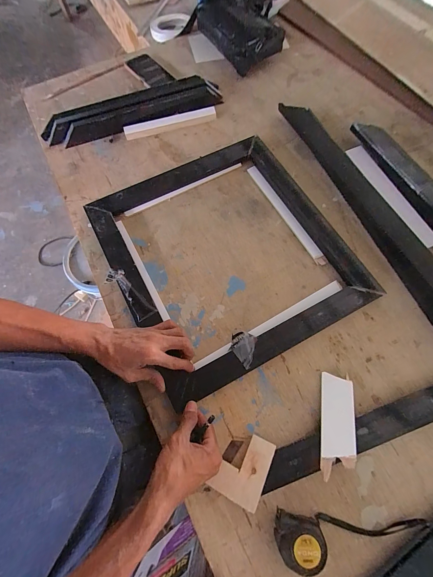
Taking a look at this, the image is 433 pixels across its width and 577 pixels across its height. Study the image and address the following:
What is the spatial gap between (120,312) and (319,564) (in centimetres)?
47.1

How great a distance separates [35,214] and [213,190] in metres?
1.47

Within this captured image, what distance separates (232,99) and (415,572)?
0.94 metres

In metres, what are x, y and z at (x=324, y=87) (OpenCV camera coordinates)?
(0.269, -0.500, 0.657)

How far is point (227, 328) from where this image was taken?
1.600 ft

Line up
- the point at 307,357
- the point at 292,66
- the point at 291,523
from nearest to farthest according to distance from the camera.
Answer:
the point at 291,523
the point at 307,357
the point at 292,66

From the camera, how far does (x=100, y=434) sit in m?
0.31

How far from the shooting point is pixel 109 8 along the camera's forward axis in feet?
3.05

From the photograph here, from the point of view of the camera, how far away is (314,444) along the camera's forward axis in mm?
411

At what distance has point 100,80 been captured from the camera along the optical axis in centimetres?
72.3

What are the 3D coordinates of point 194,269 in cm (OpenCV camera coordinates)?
(-4.4, -3.8, 52.8)

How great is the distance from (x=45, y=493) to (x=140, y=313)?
0.910ft

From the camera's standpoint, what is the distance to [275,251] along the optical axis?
53.4cm

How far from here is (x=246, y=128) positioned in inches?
25.04

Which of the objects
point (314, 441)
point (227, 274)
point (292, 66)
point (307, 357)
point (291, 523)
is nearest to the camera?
point (291, 523)

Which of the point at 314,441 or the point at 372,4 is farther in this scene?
the point at 372,4

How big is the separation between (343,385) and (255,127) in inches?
23.35

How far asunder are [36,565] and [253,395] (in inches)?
12.43

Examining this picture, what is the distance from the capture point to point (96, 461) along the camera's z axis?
290mm

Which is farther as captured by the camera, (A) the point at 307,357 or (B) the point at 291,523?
(A) the point at 307,357

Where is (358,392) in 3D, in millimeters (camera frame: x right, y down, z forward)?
(239, 175, 446)

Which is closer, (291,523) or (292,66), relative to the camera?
(291,523)

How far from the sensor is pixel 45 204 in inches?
62.07
